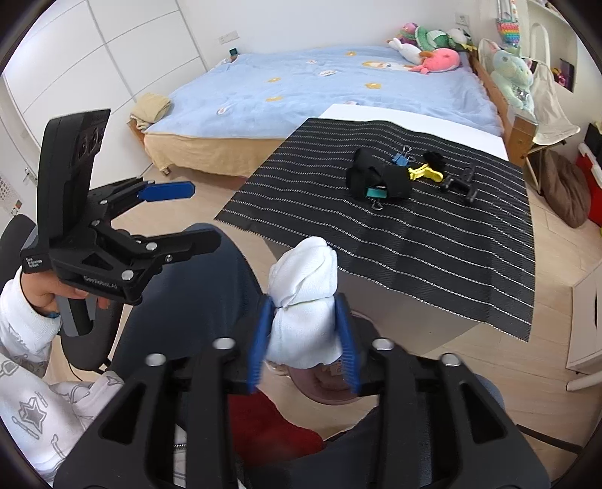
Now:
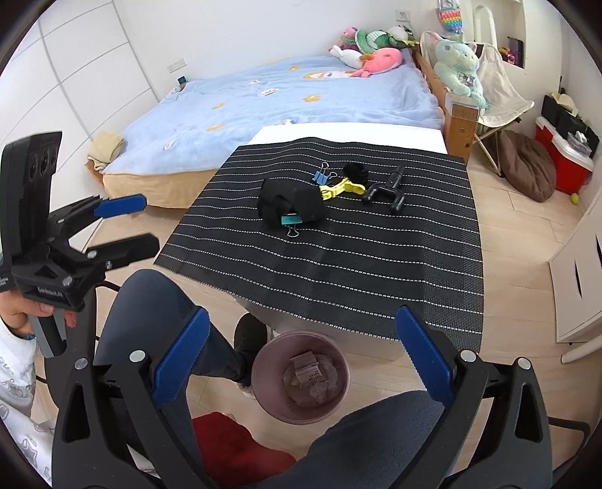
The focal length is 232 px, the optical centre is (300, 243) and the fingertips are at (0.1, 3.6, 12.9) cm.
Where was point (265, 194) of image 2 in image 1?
[360, 163]
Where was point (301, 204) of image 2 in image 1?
[389, 179]
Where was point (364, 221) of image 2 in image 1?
[442, 206]
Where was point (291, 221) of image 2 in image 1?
[376, 194]
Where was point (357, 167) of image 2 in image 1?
[437, 156]
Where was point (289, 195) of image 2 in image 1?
[379, 168]
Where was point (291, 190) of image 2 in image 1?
[381, 165]
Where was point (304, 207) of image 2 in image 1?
[392, 183]
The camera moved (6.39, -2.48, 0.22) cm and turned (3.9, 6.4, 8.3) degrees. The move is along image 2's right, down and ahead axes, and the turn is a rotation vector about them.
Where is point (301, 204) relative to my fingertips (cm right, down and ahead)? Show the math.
In image 1: (389, 179)
Lens distortion: too large to triangulate
Depth ≈ 25.5 cm
Right of the camera ≈ 0.0 cm
Down from the camera ≈ -4.4 cm
Offset = (right, down, depth) - fingertips = (0.0, -4.4, 25.5) - (0.1, 3.6, 12.9) = (-0.1, -8.0, 12.6) cm
If I closed now, would that point be between the fingertips? no
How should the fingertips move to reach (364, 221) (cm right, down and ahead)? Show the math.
In image 1: (442, 206)
Lens distortion: too large to triangulate
Depth ≈ 26.4 cm
Right of the camera ≈ 7.4 cm
Down from the camera ≈ -2.6 cm
Offset = (right, down, depth) - fingertips = (7.4, -2.6, 26.4) - (0.1, 3.6, 12.9) = (7.3, -6.2, 13.5) cm
If I closed now, would that point be between the fingertips? no
